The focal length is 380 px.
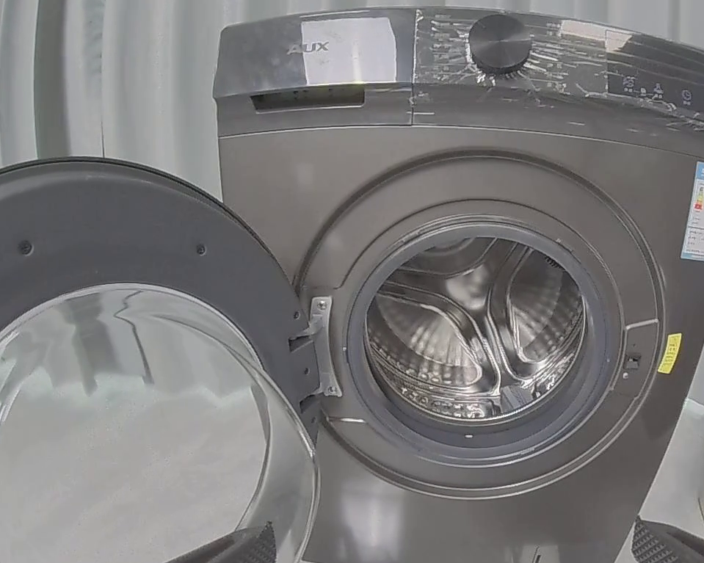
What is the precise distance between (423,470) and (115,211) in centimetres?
47.4

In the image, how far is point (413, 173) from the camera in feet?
1.292

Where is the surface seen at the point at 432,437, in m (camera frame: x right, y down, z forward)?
(0.104, 0.213, 0.483)

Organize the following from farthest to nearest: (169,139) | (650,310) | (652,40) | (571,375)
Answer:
(169,139)
(571,375)
(650,310)
(652,40)

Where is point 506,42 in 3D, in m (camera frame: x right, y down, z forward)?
(0.131, -0.230, 0.312)

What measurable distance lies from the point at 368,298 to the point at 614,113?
33.0 centimetres

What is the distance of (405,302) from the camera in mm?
742

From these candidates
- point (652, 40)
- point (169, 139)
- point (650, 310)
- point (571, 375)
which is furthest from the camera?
point (169, 139)

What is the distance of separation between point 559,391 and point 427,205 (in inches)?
12.71

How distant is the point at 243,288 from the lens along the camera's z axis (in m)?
0.351

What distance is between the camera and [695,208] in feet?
1.012

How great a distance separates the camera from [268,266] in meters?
0.371

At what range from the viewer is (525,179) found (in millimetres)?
364

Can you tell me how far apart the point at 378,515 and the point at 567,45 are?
0.668m

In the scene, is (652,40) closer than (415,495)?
Yes

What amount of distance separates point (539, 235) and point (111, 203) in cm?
38.1

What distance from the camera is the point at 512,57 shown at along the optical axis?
0.311 m

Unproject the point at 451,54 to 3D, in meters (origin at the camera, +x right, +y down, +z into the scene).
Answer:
(0.086, -0.223, 0.338)

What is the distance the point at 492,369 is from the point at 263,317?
534 mm

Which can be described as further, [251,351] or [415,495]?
[415,495]

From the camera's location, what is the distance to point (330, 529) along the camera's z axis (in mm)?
567

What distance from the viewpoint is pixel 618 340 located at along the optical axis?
379 mm
